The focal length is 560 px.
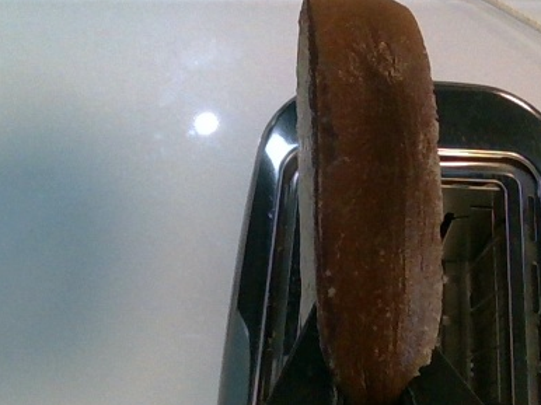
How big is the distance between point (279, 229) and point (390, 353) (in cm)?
18.1

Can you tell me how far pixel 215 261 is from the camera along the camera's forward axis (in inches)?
17.98

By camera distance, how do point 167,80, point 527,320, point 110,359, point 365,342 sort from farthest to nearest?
point 167,80, point 110,359, point 527,320, point 365,342

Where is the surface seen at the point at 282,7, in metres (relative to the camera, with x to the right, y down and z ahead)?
(0.012, -0.190, 0.537)

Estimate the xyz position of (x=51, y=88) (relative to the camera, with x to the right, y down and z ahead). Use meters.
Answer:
(-0.208, -0.109, 0.543)

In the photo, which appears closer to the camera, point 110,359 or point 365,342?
point 365,342

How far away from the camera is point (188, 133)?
0.503m

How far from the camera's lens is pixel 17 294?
1.557 ft

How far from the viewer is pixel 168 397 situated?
1.402 ft

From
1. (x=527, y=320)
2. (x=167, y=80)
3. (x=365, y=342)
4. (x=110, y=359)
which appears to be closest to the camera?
(x=365, y=342)

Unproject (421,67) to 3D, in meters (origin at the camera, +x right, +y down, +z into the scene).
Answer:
(0.023, -0.021, 0.083)

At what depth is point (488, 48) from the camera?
487 millimetres

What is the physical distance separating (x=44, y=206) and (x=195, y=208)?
0.136 metres

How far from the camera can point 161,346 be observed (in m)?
0.441

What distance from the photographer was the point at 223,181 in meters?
0.481

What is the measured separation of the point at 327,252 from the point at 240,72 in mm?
463

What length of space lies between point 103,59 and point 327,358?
1.724 ft

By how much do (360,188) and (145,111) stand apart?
1.536ft

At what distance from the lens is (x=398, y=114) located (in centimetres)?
7.9

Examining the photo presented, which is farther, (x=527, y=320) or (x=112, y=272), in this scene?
(x=112, y=272)

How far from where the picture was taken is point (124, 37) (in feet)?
1.812

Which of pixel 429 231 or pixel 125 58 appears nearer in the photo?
pixel 429 231
